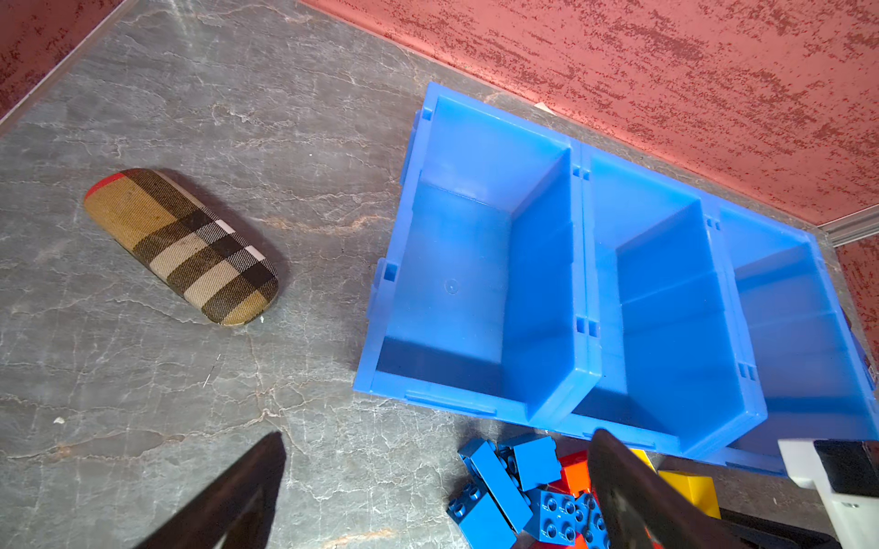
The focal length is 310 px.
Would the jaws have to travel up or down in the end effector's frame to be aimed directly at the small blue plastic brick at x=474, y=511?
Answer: down
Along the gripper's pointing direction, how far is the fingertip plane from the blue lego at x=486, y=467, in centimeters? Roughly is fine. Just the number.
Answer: 9
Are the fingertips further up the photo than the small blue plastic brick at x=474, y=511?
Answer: yes
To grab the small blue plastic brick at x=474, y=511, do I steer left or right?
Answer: right
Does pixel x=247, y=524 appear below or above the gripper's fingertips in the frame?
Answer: below
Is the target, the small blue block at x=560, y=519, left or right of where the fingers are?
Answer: right
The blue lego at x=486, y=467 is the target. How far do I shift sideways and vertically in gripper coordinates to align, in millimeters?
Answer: 41 to the right; 158 down
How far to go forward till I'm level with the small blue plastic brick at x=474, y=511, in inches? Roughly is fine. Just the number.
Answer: 3
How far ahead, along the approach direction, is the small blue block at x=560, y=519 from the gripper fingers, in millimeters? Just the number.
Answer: 72
